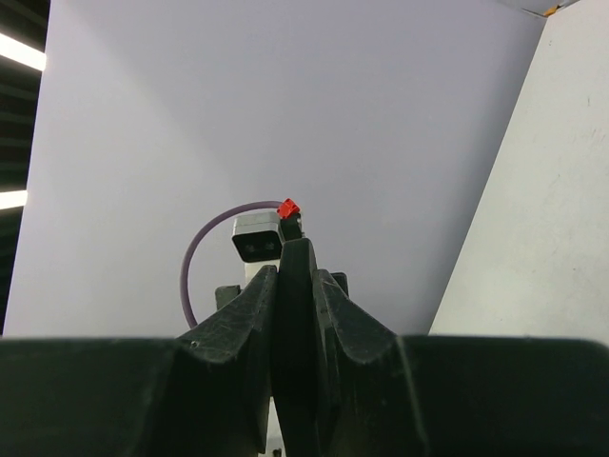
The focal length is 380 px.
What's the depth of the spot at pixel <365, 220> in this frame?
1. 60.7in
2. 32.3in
2.
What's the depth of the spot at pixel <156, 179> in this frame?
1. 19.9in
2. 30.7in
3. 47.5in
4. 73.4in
2.
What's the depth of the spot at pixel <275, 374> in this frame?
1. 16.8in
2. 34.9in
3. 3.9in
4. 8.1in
3.
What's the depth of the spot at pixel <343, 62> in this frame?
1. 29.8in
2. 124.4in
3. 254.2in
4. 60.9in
1.
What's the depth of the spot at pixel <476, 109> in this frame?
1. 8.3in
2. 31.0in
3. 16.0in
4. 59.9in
2.
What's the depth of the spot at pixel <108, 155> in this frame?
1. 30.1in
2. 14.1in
1.
